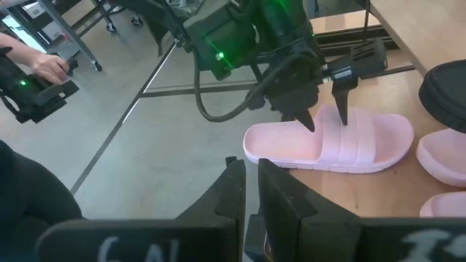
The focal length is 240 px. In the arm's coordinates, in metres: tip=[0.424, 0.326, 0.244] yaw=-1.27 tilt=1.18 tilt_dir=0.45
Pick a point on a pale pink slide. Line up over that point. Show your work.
Pale pink slide: pixel (331, 145)
Where the gripper would land: below the image
Offset right in the image ≈ 0.070 m
Offset up in the image ≈ 0.159 m
Image right, in the arm's axes = (cos(yaw), sin(yaw)) = (cos(-1.27), sin(-1.27)) = (0.296, -0.955)
Image up, in the arm's axes = (-sin(yaw), cos(yaw)) = (0.955, 0.296)
Move = offset right × image right + offset up × image up = 0.070 × (0.296, -0.955) + 0.159 × (0.955, 0.296) = (0.173, -0.020) m
Goal = tip + move = (0.424, 0.326) + (0.173, -0.020) = (0.597, 0.306) m
Distance to move = √(0.173² + (-0.020)²) = 0.174 m
Lined up before moving (within 0.02 m)? 0.174 ≥ 0.02, so no
